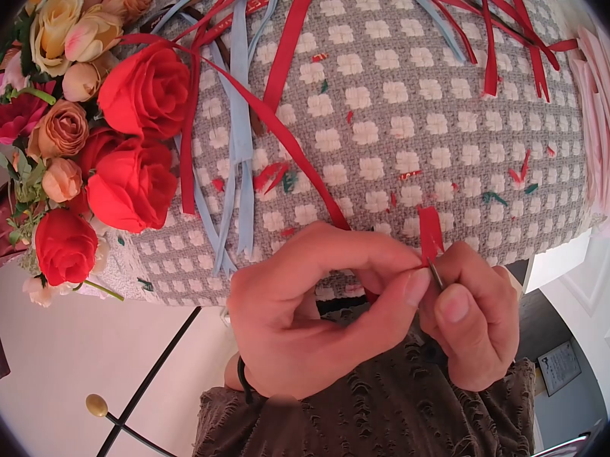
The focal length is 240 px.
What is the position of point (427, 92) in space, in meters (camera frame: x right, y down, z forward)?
(0.065, -0.073, 0.097)

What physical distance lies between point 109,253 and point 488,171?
0.345 m

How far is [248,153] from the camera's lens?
4.77 inches

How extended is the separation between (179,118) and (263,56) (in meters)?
0.059

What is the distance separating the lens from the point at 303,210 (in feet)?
0.446

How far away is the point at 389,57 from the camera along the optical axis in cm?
9.3

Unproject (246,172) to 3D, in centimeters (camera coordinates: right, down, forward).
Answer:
(-3.3, -3.2, 12.7)

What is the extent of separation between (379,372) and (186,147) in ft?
0.944

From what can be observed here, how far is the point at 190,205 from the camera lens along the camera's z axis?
0.139 m

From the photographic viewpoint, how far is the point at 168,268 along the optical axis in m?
0.174

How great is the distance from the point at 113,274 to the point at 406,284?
297mm

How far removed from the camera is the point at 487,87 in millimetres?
83

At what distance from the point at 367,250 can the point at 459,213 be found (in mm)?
82

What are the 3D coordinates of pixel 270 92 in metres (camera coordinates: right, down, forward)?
(-0.018, -0.072, 0.109)

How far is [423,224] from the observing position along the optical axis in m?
0.079

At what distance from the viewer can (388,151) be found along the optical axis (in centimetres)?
11.6

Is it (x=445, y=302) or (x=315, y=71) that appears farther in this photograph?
(x=315, y=71)

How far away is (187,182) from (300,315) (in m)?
0.109

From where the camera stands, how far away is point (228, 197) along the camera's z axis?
0.134m
